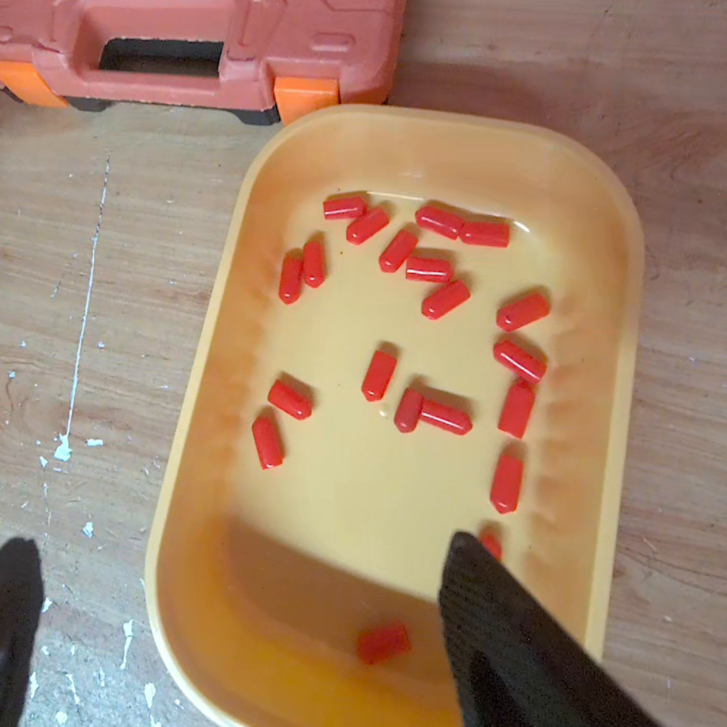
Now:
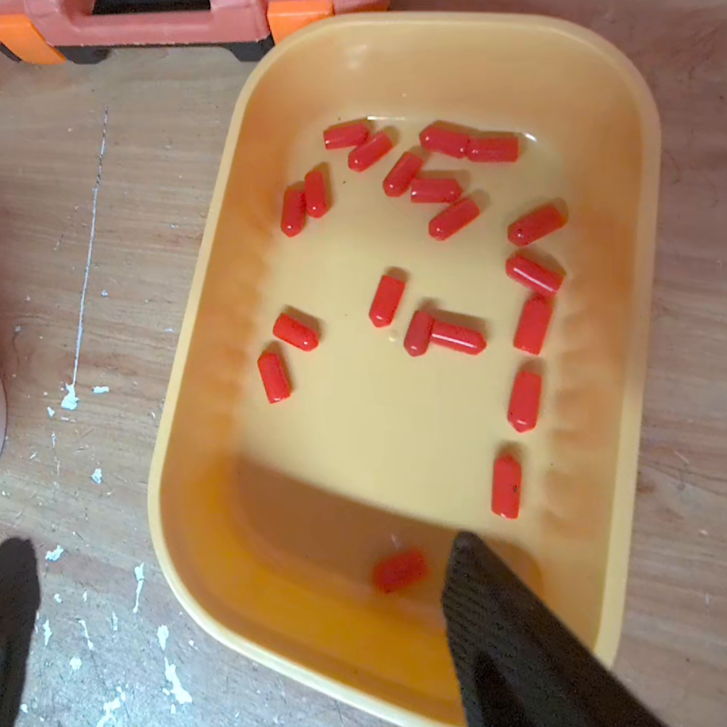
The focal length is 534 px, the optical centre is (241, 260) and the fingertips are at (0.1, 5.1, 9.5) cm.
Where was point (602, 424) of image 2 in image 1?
[581, 509]
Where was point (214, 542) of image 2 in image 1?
[203, 605]
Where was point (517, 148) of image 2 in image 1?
[508, 234]
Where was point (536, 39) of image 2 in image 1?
[528, 144]
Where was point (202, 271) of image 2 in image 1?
[209, 334]
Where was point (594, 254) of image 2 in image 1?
[578, 346]
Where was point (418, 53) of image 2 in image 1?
[417, 141]
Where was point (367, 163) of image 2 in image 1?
[364, 236]
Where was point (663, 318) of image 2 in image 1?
[639, 410]
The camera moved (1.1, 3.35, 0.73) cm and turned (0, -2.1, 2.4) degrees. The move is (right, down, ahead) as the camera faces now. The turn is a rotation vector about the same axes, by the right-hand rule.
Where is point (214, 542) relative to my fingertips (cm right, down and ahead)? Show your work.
In image 1: (203, 605)
Lens distortion: small
Without the rotation = (203, 605) rotated by (0, 2.1, -2.4) degrees = (237, 605)
Parallax in y = 605 - 542 = 63 px
Pixels from centre = 605 - 260 = 345 px
Depth = (focal length * move down - pixels from centre * move ahead) / parallax = (534 * 3.35 - 345 * 0.73) / 63 = (1788.9 - 251.85) / 63 = 1537.05 / 63 = 24.4 cm
Right of the camera ≈ -1.2 cm
Down from the camera ≈ 12.0 cm
From the fingertips = (right, down, depth) - fingertips = (-1.2, 12.0, 24.4) - (0.1, 5.1, 9.5) = (-1.3, 6.9, 14.9) cm
Between the fingers? no
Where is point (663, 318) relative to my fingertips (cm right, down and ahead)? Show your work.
In image 1: (639, 410)
Lens distortion: small, but non-square pixels can throw off triangulation
Estimated depth ≈ 23.7 cm
Right of the camera ≈ 18.8 cm
Down from the camera ≈ 2.4 cm
From the fingertips = (right, down, depth) - fingertips = (18.8, 2.4, 23.7) - (0.1, 5.1, 9.5) = (18.7, -2.7, 14.2) cm
Between the fingers? no
